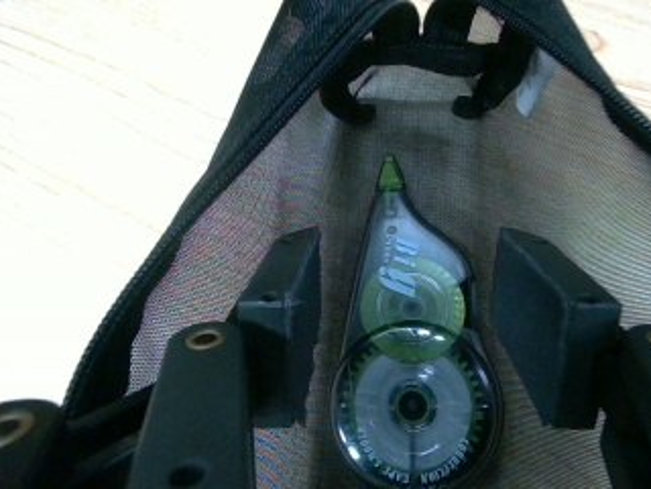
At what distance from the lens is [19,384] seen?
156 millimetres

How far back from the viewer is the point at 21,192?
178 millimetres

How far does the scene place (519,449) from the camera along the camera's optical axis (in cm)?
12.7

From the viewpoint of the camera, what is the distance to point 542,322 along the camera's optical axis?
0.076m

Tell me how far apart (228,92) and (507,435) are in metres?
0.157

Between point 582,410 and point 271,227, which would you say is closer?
point 582,410

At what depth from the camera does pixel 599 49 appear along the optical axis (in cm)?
15.8

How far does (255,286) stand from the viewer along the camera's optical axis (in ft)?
0.260

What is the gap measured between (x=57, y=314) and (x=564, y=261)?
0.529 feet

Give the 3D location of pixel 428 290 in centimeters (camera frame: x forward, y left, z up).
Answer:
(11.4, -2.7, -1.2)

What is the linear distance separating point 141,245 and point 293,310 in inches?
4.24

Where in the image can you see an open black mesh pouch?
(605, 204)

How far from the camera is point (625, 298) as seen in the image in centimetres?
13.4

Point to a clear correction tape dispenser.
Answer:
(405, 345)

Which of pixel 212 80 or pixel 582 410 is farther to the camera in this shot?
pixel 212 80

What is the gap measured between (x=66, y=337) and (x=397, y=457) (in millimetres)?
123

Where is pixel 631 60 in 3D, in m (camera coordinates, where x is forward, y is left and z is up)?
(0.156, -0.115, 0.070)

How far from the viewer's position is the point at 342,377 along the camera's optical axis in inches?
4.09

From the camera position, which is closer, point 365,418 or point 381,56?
point 365,418
